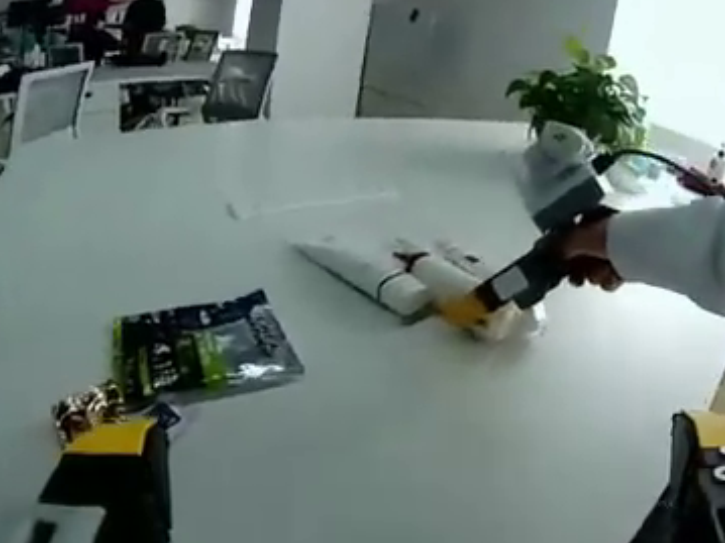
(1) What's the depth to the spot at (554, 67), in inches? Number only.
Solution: 96
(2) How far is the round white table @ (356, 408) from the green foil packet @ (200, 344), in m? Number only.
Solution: 0.15
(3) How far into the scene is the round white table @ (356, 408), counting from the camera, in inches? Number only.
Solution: 12
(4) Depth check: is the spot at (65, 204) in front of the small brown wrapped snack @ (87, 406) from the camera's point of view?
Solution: No
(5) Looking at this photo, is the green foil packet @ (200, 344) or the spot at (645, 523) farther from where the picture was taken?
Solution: green foil packet @ (200, 344)
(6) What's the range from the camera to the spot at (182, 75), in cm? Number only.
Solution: 223
